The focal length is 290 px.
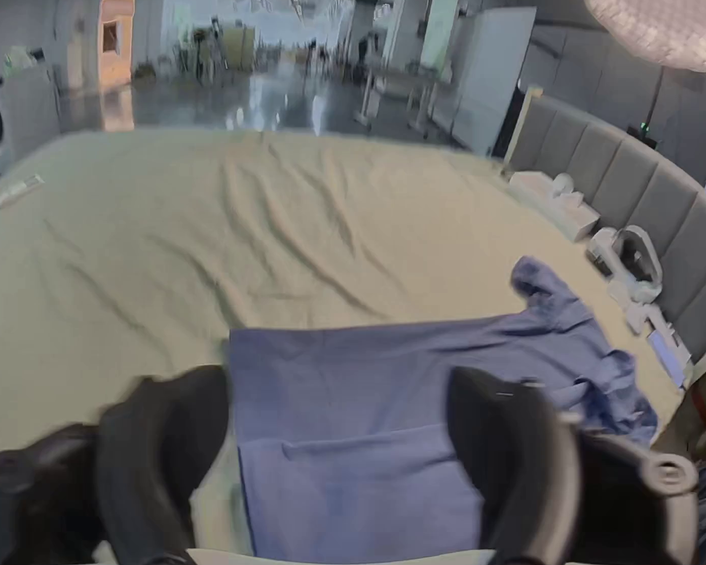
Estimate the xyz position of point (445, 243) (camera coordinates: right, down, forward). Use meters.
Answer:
(0.170, -0.068, 0.509)

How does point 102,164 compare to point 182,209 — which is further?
point 102,164

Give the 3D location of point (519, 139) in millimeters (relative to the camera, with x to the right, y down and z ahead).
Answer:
(742, -601, 1018)

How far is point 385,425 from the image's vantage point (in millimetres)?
256

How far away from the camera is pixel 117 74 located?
3.669m

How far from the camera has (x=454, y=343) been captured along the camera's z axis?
0.345 metres

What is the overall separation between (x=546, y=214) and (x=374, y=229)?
1.879 feet

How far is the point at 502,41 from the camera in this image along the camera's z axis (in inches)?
78.17

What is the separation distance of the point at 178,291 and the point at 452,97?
13.340ft

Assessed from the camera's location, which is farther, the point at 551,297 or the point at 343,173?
the point at 343,173

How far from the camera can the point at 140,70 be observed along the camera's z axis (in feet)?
12.372

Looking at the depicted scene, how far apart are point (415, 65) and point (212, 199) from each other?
3488mm

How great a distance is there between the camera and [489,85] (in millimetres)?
2365

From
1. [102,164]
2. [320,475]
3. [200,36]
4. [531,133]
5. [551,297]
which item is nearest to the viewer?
[320,475]

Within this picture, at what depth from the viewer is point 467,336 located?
0.358 m

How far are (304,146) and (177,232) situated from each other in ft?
1.670

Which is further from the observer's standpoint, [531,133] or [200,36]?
[200,36]

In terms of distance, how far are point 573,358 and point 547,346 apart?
58 millimetres

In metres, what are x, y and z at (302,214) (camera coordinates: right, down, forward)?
(-0.089, -0.119, 0.489)

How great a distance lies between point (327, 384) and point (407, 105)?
5347mm

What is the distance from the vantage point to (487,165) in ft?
3.234

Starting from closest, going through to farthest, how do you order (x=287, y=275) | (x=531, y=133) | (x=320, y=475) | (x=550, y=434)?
(x=550, y=434) < (x=320, y=475) < (x=287, y=275) < (x=531, y=133)

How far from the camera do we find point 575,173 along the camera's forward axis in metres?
0.768
